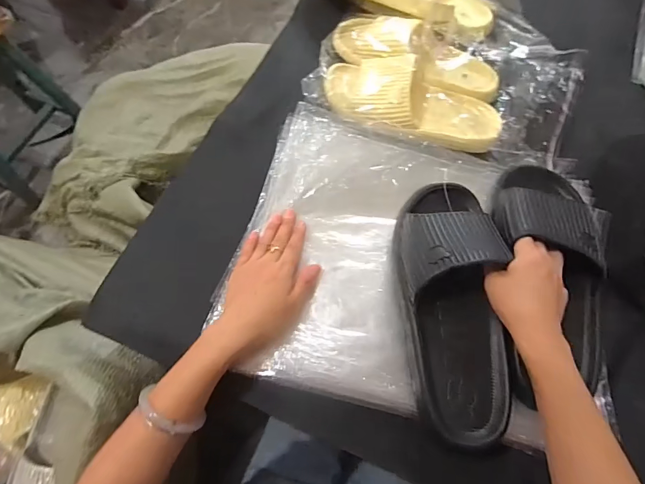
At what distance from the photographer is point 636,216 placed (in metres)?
0.46

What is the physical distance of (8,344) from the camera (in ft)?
1.47

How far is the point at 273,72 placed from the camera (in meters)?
0.58

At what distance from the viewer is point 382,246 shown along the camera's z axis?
458mm

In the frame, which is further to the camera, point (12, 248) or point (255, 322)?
point (12, 248)

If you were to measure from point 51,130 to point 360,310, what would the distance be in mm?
1771

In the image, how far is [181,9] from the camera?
6.174 feet

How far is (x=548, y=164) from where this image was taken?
53.0 cm

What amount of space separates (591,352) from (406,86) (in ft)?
1.24

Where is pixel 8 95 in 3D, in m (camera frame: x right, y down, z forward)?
(-1.475, -0.689, 1.795)

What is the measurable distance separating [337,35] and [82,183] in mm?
556

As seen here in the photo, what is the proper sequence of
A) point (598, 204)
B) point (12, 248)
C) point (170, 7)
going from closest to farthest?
point (598, 204) < point (12, 248) < point (170, 7)

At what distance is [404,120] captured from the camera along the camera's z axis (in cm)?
51.0

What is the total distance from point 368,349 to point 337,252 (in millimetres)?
119

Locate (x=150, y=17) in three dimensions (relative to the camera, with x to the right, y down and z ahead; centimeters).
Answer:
(-81.3, -105.9, 180.9)

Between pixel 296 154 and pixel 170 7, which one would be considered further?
pixel 170 7

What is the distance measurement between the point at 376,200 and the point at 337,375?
0.704 ft

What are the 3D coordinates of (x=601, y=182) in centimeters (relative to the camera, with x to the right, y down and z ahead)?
(36.1, -7.7, 49.6)

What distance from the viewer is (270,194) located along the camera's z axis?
467 millimetres

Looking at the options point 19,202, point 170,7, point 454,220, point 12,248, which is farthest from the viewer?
point 170,7

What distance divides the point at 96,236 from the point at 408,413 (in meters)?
0.70

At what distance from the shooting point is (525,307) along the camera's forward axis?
35.4 centimetres

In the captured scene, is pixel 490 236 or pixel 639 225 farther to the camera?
pixel 639 225
